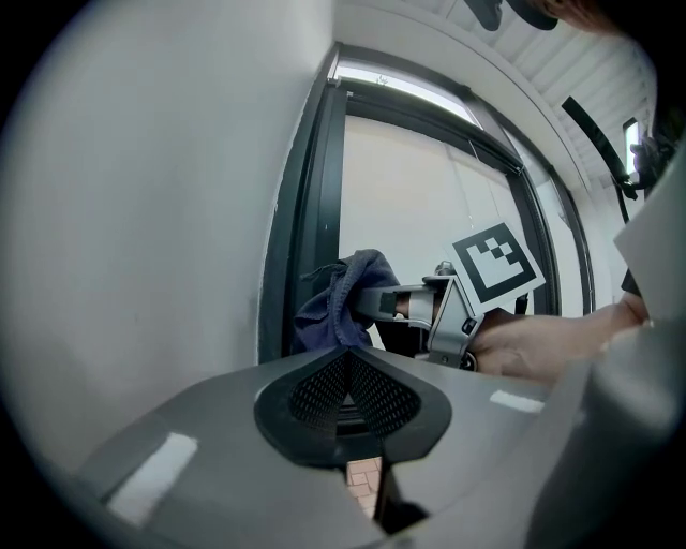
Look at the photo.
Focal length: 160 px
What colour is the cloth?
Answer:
The cloth is dark blue.
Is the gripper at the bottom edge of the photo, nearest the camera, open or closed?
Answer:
It looks closed, with its fingertips meeting.
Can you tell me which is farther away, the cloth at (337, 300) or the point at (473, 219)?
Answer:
the point at (473, 219)
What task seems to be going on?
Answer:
Wiping a window or its frame
